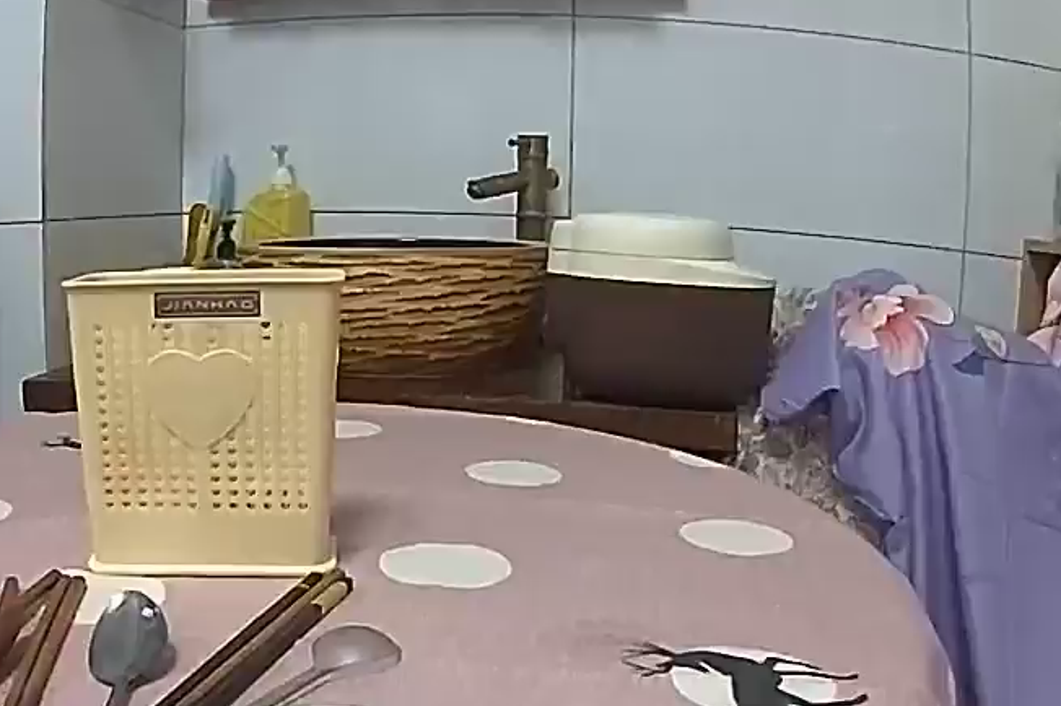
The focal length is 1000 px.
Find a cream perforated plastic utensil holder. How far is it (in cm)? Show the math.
Pixel: (202, 373)
Edge pixels: (204, 270), (204, 573)
Size in the image = 573 - 270 = 303 px
Real size ≈ 15.6 cm
Depth = focal length · real size / size in the image = 1000 · 15.6 / 303 = 51.5 cm
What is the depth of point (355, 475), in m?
0.711
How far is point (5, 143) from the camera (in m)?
1.093
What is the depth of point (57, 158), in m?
1.120
